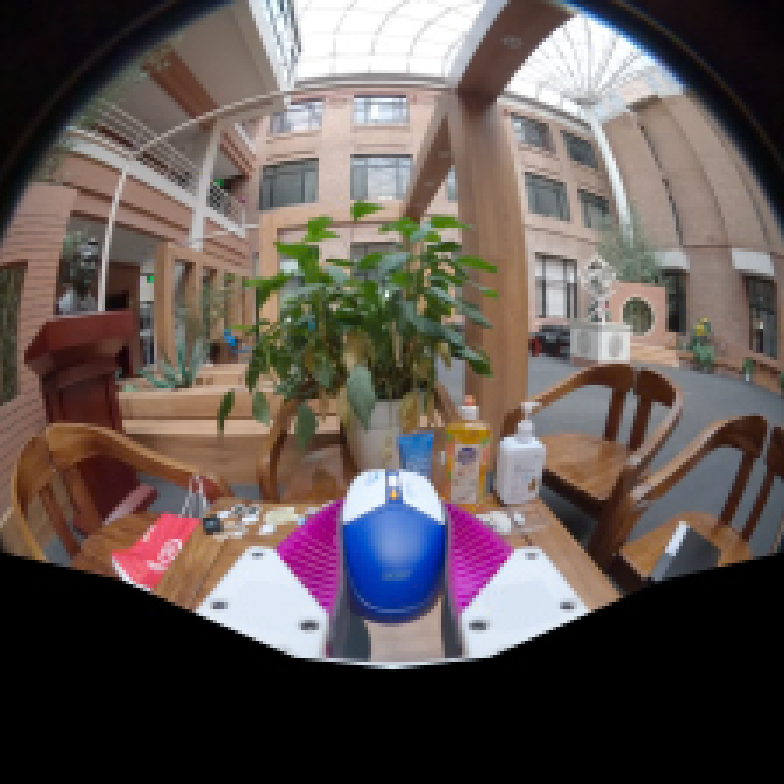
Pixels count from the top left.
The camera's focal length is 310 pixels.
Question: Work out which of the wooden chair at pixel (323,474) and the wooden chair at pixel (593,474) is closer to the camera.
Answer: Between the wooden chair at pixel (323,474) and the wooden chair at pixel (593,474), the one more in the foreground is the wooden chair at pixel (593,474).

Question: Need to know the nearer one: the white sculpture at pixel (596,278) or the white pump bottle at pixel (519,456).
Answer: Measured from the camera, the closer of the white sculpture at pixel (596,278) and the white pump bottle at pixel (519,456) is the white pump bottle.

